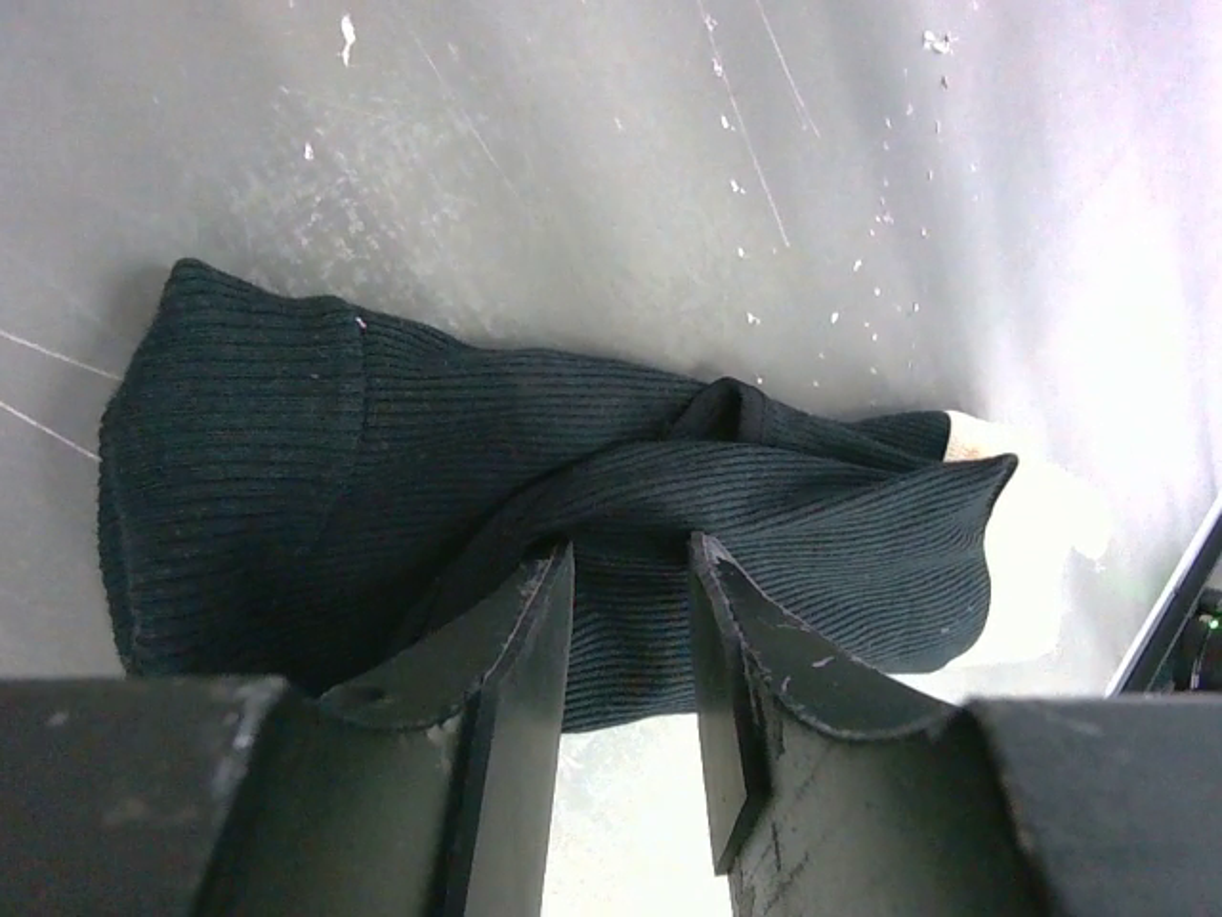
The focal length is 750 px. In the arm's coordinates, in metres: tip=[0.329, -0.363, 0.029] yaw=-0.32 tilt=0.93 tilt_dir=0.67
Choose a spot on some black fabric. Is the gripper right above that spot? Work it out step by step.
Black fabric: pixel (329, 472)
Spot straight below the gripper: (625, 555)
Gap right in the picture ~ -0.056 m
Gap up in the picture ~ 0.022 m
Picture right, in the arm's axes = (cos(yaw), sin(yaw)) = (cos(-0.32), sin(-0.32)) = (0.949, -0.315)
Picture up, in the arm's axes = (-sin(yaw), cos(yaw)) = (0.315, 0.949)
Move = gap right * picture right + gap up * picture up = -0.056 * (0.949, -0.315) + 0.022 * (0.315, 0.949) = (-0.046, 0.039) m
Target = tip + move = (0.329, -0.363) + (-0.046, 0.039) = (0.283, -0.324) m
Distance to move = sqrt((-0.046)**2 + 0.039**2) = 0.060 m
Lined up (within 0.02 m)? 0.060 >= 0.02, so no
